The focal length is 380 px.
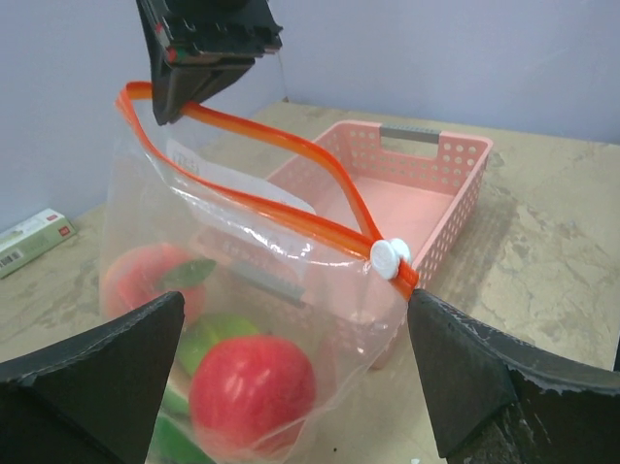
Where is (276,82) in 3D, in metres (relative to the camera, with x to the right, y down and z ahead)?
(-0.078, -0.350, 0.889)

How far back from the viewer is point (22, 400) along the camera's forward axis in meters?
0.07

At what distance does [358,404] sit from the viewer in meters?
0.30

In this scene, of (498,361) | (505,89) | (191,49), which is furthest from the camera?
(505,89)

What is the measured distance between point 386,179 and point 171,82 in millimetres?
358

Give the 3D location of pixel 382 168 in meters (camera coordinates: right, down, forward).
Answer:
(0.100, -0.088, 0.521)

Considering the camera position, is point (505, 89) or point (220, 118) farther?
point (505, 89)

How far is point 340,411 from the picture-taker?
298mm

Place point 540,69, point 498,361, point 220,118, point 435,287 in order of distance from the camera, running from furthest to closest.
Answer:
1. point 540,69
2. point 435,287
3. point 220,118
4. point 498,361

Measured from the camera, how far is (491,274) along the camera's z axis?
379 mm

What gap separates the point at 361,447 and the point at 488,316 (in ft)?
0.54

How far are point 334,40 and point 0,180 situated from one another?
617 millimetres

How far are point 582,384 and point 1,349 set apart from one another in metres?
0.53

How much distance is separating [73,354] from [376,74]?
0.76 meters

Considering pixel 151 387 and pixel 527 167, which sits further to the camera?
pixel 527 167

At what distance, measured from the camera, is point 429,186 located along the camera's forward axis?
495mm

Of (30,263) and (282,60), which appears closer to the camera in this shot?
(30,263)

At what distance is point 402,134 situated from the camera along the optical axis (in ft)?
1.57

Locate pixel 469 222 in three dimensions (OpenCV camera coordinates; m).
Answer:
(0.190, -0.011, 0.446)

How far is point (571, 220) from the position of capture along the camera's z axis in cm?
41.9

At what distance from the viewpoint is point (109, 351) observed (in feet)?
0.30

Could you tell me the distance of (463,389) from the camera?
95 mm
